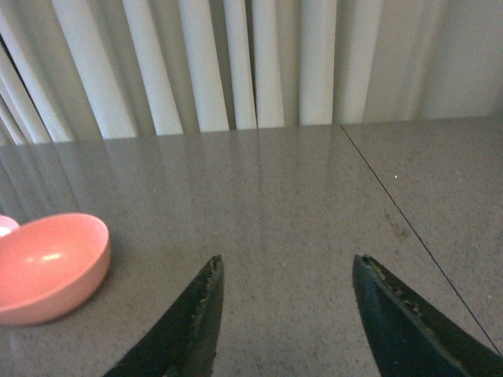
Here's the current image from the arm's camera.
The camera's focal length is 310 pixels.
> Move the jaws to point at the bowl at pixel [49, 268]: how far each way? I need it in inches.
Left 9.7in, down 7.5in.
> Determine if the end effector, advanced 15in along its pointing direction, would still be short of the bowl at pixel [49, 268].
No.
